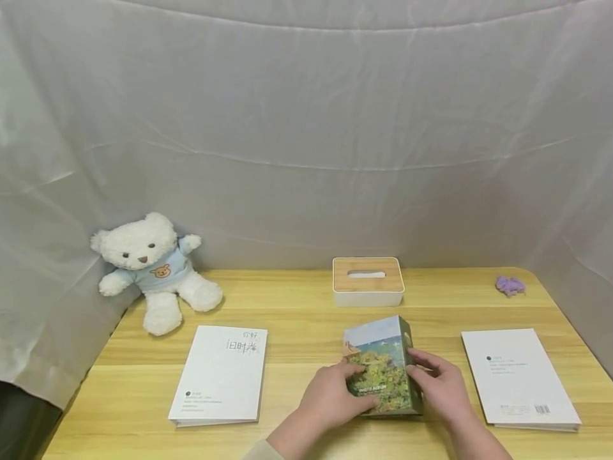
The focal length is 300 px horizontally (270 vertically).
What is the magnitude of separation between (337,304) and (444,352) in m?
0.255

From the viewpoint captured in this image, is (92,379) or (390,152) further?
(92,379)

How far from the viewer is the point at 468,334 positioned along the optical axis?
24.43 inches

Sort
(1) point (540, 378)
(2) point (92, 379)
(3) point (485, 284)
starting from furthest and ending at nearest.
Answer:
(3) point (485, 284)
(2) point (92, 379)
(1) point (540, 378)

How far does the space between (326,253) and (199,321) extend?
1.114ft

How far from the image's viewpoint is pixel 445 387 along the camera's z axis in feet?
1.454

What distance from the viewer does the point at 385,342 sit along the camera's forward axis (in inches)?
22.38

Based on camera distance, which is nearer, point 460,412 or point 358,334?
point 460,412

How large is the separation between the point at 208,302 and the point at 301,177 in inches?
14.92

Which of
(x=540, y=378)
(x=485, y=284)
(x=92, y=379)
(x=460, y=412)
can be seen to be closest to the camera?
(x=460, y=412)

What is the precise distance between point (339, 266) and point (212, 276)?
33.8 cm

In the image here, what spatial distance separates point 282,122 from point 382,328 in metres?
0.462

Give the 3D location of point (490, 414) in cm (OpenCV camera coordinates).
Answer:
(32.0, 35.2, 50.0)

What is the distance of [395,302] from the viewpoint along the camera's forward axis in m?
0.716

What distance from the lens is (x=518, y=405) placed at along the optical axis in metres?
0.493

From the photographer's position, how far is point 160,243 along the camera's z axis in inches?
26.71

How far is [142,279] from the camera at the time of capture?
706mm

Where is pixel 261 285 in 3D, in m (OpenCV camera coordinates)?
(-0.113, 0.157, 0.793)

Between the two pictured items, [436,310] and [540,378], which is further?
[436,310]

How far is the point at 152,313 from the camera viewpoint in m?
0.667

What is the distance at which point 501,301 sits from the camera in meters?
0.696

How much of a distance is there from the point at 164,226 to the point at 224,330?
283 mm

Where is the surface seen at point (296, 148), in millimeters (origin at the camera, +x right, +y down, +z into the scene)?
(-16, -158, 540)
